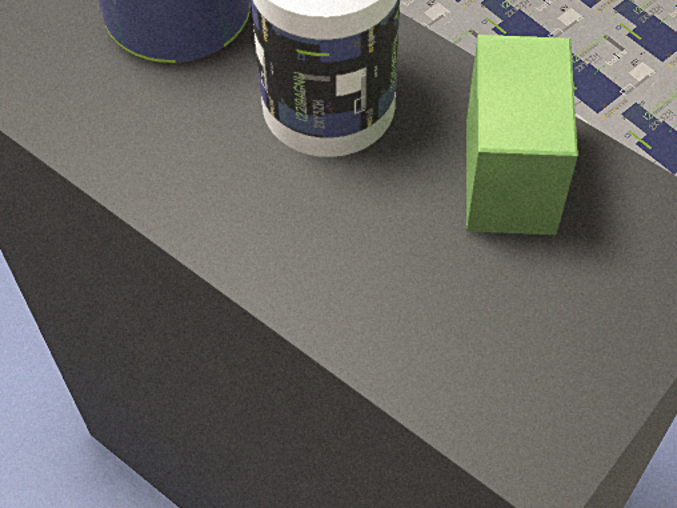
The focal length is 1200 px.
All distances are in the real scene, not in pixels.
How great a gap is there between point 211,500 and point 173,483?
0.186 ft

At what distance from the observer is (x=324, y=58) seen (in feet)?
1.645

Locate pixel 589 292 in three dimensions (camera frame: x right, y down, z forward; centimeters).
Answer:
(11.0, 1.7, 52.3)

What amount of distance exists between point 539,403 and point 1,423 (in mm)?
627

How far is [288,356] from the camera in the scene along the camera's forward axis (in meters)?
0.527

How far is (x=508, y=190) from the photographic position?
50.9 centimetres

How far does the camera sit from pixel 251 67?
0.591 meters

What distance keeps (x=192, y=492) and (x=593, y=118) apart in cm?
125.8

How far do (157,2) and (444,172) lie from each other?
15.3 centimetres

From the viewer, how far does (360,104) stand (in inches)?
21.03

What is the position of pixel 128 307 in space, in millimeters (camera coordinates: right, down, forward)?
(-112, 28, 643)

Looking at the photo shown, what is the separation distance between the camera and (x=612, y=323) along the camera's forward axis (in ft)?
1.691

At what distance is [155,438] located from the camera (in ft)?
2.739

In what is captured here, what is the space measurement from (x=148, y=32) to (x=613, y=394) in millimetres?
271

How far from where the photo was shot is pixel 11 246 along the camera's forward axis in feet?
2.357

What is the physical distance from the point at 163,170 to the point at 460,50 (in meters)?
0.159

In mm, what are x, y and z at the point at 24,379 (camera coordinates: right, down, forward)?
(-265, 106, 1024)

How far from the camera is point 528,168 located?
495mm
